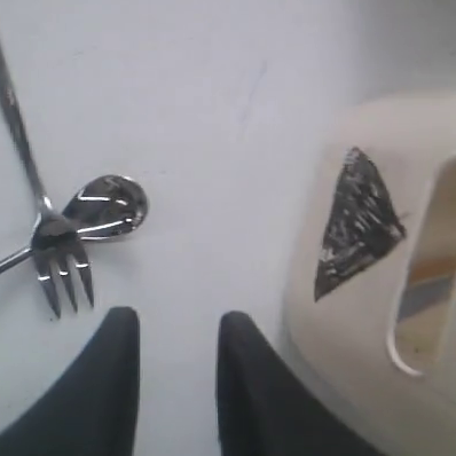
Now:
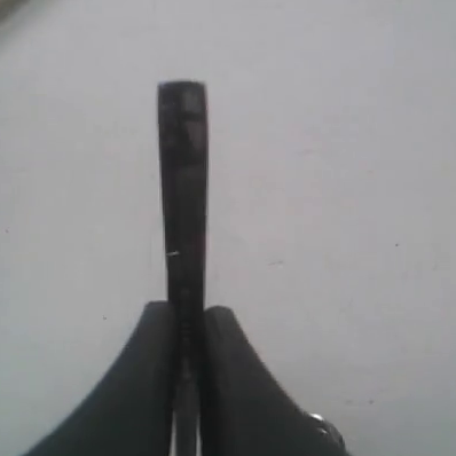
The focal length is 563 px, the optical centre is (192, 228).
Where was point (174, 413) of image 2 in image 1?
on the gripper
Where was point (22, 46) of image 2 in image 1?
out of view
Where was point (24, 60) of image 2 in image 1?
out of view
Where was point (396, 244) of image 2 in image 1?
[169, 52]
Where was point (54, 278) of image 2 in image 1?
out of view
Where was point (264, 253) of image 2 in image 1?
[59, 54]
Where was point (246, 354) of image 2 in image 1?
on the gripper
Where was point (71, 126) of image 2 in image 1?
out of view
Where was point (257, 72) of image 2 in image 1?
out of view
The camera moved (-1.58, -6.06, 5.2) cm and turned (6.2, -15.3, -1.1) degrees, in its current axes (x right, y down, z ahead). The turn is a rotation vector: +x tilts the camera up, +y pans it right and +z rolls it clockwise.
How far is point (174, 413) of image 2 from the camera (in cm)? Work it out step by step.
Same point in image 1: it moves with the camera, so can't triangulate
Estimated depth ≈ 11.3 cm
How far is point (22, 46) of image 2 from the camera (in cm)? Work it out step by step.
Same point in image 1: out of view, so can't triangulate
Estimated depth ≈ 21.7 cm
